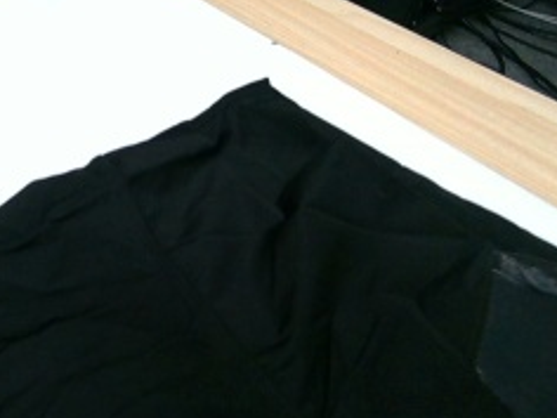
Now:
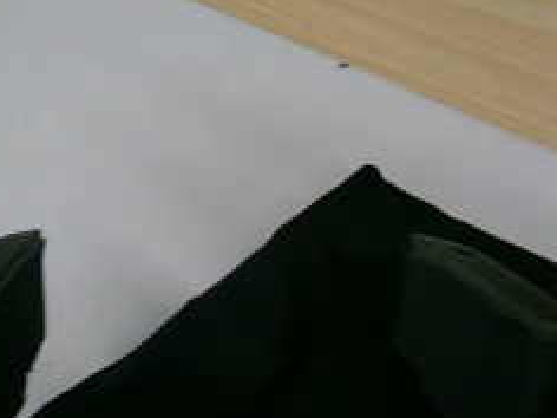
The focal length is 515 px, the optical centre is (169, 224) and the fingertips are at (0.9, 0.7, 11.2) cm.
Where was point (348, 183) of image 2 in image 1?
[247, 86]
